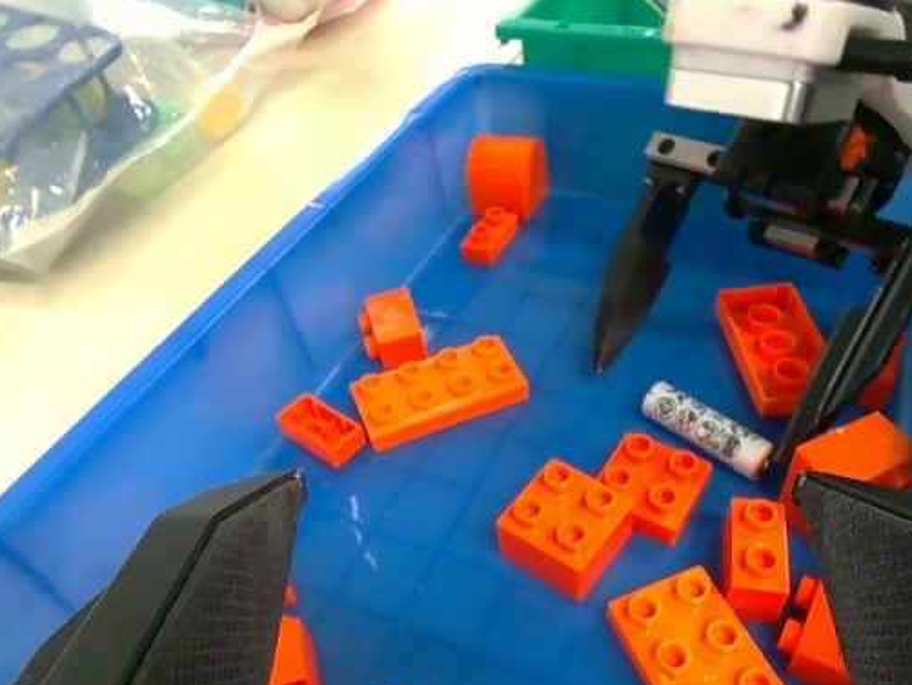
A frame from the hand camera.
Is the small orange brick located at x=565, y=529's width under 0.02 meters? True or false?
false

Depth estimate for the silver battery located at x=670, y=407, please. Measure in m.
~0.240 meters

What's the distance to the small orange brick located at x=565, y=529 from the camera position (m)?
~0.204 meters

